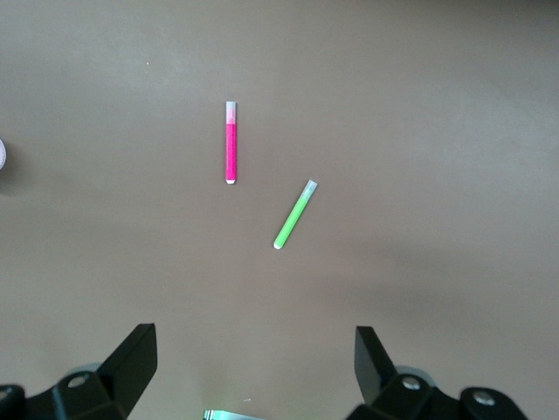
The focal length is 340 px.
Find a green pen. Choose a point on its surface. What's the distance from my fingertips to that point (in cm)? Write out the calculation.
Where the fingertips would meet: at (259, 334), depth ≈ 16.4 cm
Green pen: at (300, 206), depth ≈ 57.7 cm
Forward = object depth − fingertip depth = 57.7 − 16.4 = 41.3 cm
Right of the fingertips ≈ 4.2 cm
Down from the fingertips ≈ -6.9 cm
Distance = √(forward² + right² + down²) = √(41.3² + 4.2² + (-6.9)²) = 42.1 cm
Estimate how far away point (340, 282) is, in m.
0.611
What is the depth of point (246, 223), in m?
0.593
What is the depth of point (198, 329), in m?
0.637
